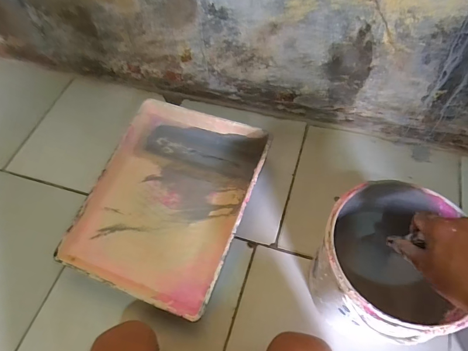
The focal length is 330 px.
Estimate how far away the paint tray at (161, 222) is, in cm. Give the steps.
Edges: (210, 114), (133, 297)
Actual size ≈ 37.1 cm
Apparent size = √((210 − 133)² + (297 − 114)²) = 199 px
Depth = focal length × actual size ÷ apparent size = 330 × 37.1 ÷ 199 = 61.5 cm
